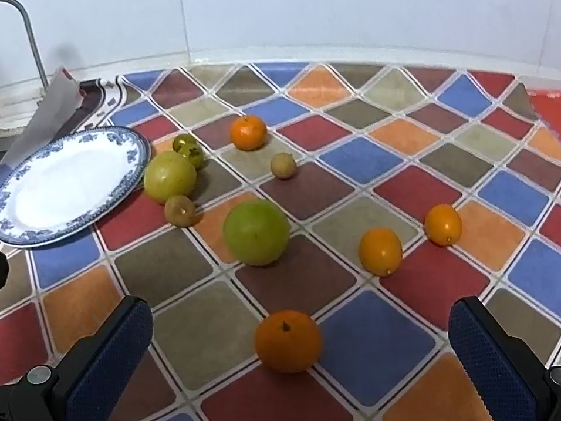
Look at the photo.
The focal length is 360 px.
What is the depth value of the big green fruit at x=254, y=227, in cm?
About 26 centimetres
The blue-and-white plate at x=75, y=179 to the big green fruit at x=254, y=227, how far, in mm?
About 261 millimetres
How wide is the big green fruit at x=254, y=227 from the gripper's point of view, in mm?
About 49 millimetres
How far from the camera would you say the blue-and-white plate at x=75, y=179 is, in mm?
About 369 millimetres
